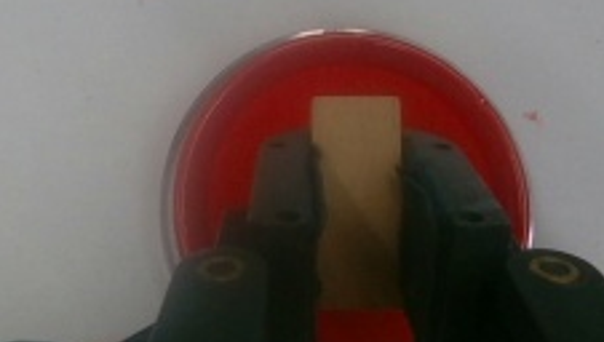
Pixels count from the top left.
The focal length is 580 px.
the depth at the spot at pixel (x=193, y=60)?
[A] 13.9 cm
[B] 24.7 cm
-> [A]
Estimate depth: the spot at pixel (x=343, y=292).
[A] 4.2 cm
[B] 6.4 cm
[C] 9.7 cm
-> [C]
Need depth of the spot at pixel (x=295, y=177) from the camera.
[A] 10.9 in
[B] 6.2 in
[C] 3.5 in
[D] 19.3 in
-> [C]
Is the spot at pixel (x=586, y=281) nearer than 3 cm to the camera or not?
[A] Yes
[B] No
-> [B]
